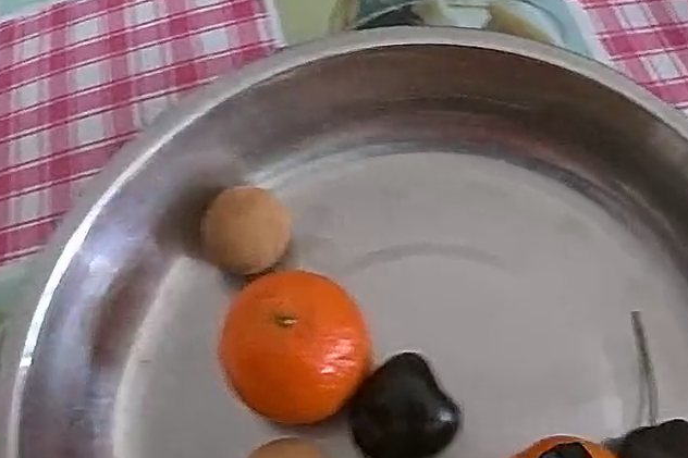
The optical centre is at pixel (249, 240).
**Question:** Tell me the coordinates of the tangerine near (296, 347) in the camera's frame of reference, where the axes are x right, y down, z forward, in centimeters.
**Answer:** [1.2, 2.2, 16.4]

